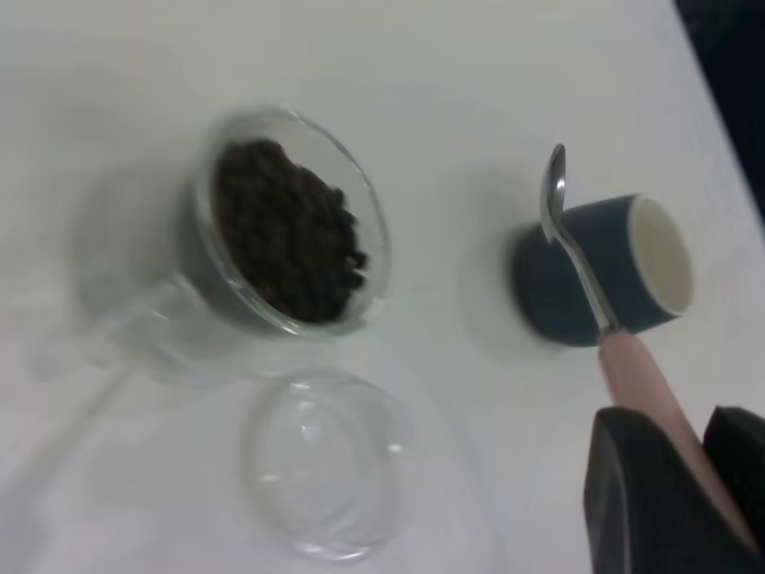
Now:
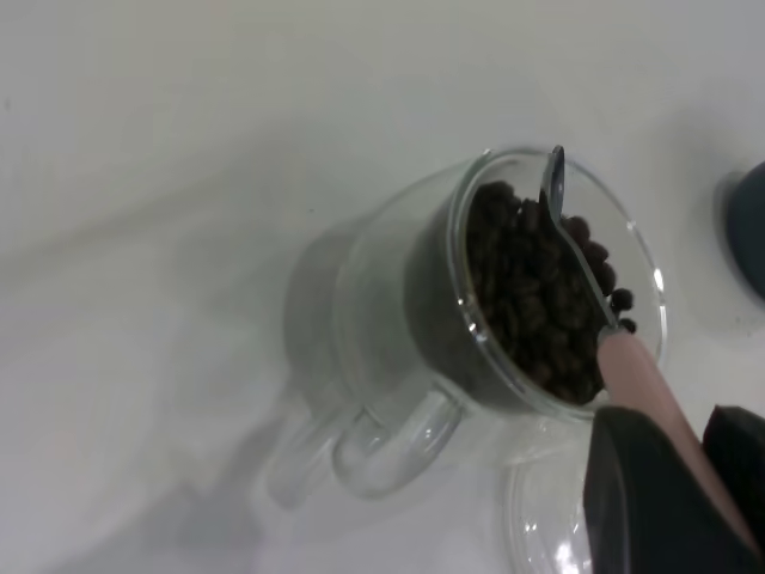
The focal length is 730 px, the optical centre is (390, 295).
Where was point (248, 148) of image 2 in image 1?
[78, 87]
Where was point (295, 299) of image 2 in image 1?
[92, 219]
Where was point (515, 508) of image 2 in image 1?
[260, 441]
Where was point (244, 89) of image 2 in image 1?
[88, 39]
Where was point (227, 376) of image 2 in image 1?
[9, 263]
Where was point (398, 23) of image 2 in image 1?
[249, 27]
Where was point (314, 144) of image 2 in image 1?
[144, 100]
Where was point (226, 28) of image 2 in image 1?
out of view
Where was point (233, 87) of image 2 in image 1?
[78, 35]
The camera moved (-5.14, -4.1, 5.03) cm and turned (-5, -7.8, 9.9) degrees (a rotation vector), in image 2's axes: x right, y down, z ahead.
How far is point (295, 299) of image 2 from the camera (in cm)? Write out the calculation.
Same point in image 1: (92, 219)
Lens distortion: small
Corrected for the turn = (92, 219) rotated by (5, 7.8, -9.9) degrees = (186, 201)
Parallax in x = 186 - 295 = -109 px
Pixels from centre = 186 - 390 = -204 px
Depth = (focal length * move right - pixels from centre * move ahead) / parallax = (730 * (-5.14) - (-204) * 5.03) / (-109) = (-3752.2 - (-1026.12)) / (-109) = -2726.08 / (-109) = 25.0 cm
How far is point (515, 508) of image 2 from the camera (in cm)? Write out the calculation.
Same point in image 1: (260, 441)
Lens distortion: small
Corrected for the turn = (260, 441) rotated by (5, 7.8, -9.9) degrees = (382, 386)
Parallax in x = 382 - 515 = -133 px
Pixels from centre = 382 - 390 = -8 px
Depth = (focal length * move right - pixels from centre * move ahead) / parallax = (730 * (-5.14) - (-8) * 5.03) / (-133) = (-3752.2 - (-40.24)) / (-133) = -3711.96 / (-133) = 27.9 cm
